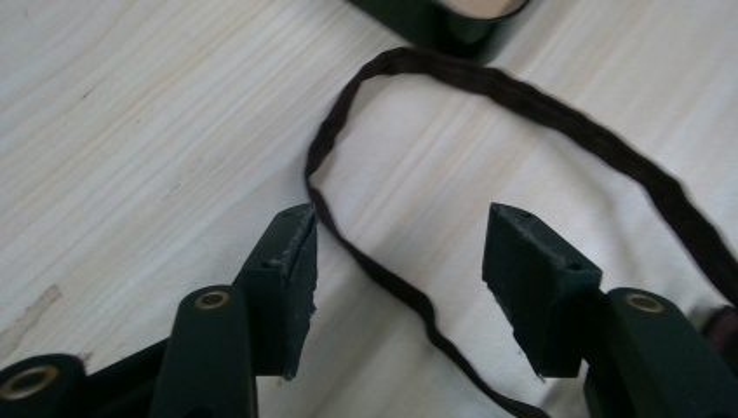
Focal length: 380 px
Operator: How far is the surface at [112, 279] from me, looking through this camera? Round it. Reply in plain English.
Robot: 14 centimeters or so.
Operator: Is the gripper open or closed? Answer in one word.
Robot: Open
Operator: Guess how far the strap @ [383, 269] is from the lens. Round it. Reply in plain English.
Robot: Its depth is about 14 centimeters.
Operator: What is the direct line distance between the strap @ [383, 269] and the surface at [195, 232]? Round it. Reply in plain English.
Robot: Roughly 7 centimeters.
Operator: please estimate depth for the surface at [195, 232]
Round it. Reply in plain English.
Robot: Close to 14 centimeters.
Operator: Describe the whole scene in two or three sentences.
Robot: A thin, dark strap curves across a pale surface with a wood-grain look. Two dark gripper fingers stand apart at the bottom of the view, with brass-coloured rings on the parts behind them. Part of a dark green object shows at the top edge, and a small part of something dark and purplish shows at the right edge.
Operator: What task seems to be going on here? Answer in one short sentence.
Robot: The gripper seems to be reaching for a dark strap lying on the surface.
